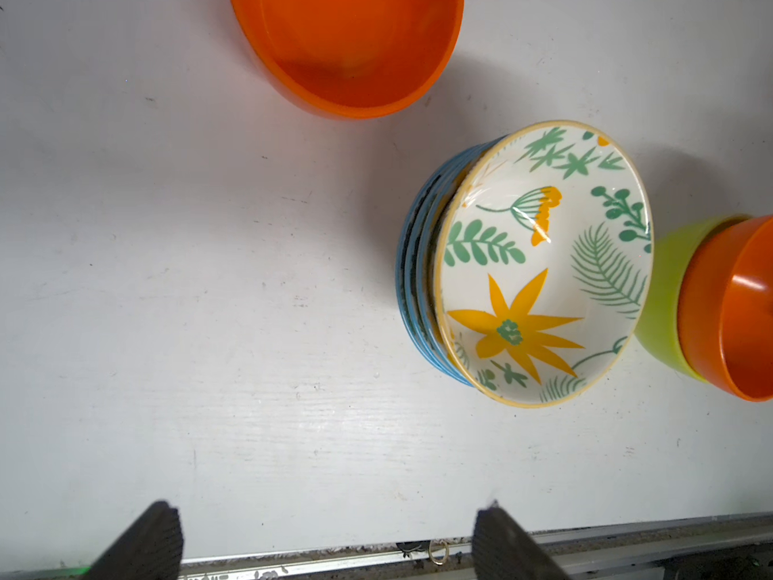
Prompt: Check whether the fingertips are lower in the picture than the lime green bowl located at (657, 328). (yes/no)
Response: Yes.

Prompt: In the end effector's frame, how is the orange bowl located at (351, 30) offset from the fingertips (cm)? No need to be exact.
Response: Move the gripper 1 cm right, 12 cm up and 19 cm forward.

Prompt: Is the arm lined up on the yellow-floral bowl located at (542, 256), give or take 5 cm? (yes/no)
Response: no

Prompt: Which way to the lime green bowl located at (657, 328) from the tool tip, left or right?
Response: Right, as far as I can tell.

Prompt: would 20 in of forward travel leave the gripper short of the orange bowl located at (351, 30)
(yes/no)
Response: no

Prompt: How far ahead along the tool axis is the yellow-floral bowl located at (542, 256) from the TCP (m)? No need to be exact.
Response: It's 0.15 m.

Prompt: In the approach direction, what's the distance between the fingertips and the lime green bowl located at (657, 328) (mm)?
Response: Something like 170 mm.

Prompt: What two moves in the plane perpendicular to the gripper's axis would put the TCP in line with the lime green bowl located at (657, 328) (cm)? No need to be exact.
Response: Go 23 cm right and 5 cm down.

